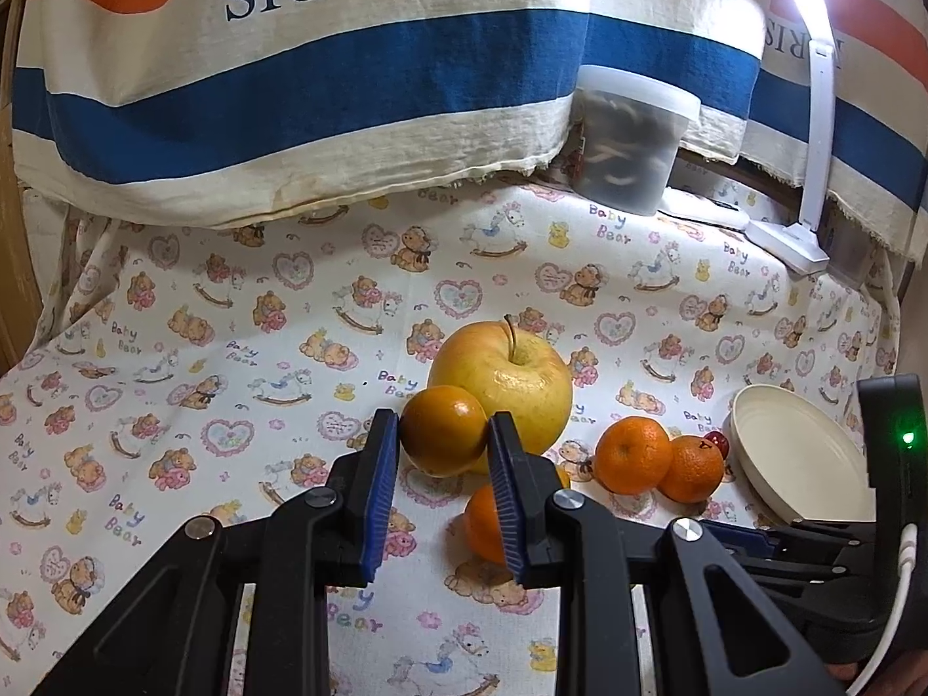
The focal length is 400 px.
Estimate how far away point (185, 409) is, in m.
0.236
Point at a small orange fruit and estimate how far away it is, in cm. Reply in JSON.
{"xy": [631, 455], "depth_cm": 20.7}
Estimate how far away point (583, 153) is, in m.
0.286
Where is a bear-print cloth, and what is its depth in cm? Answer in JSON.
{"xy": [198, 370], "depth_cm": 27.9}
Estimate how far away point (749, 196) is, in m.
0.352
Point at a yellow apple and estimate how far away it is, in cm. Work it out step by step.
Location: (511, 370)
Endpoints: (449, 337), (568, 417)
Apparent size = sqrt((568 - 449)^2 + (417 - 337)^2) = 143 px
Real size: about 8.2 cm
Depth = focal length * real size / apparent size = 400 * 8.2 / 143 = 22.9 cm
